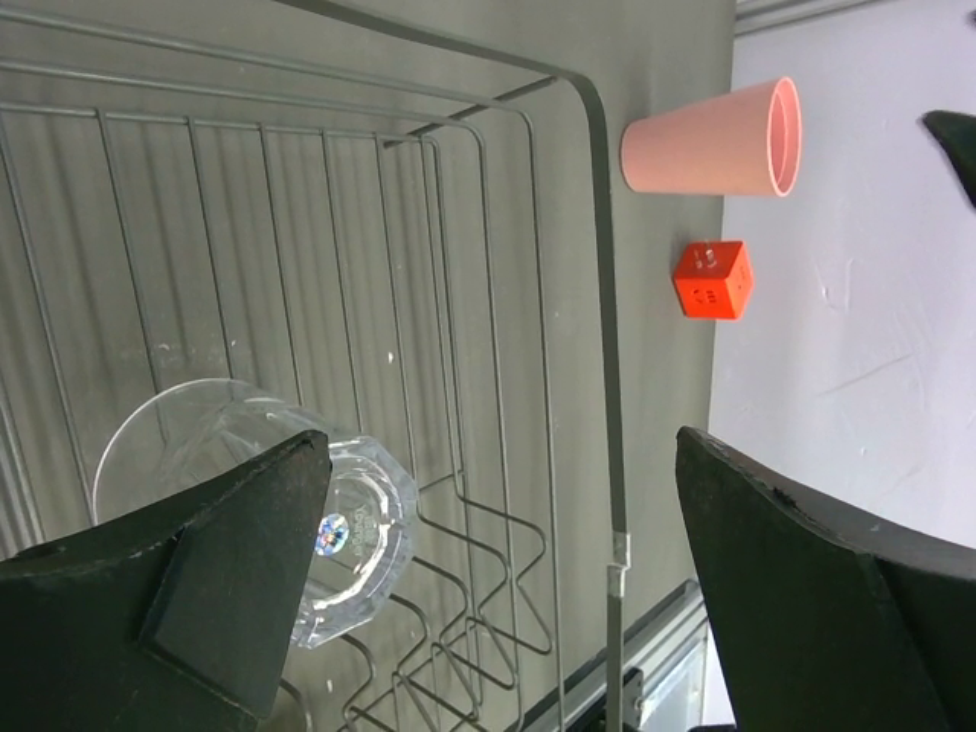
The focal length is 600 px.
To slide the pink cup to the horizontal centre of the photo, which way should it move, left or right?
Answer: Left.
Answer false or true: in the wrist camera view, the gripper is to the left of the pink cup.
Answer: True.
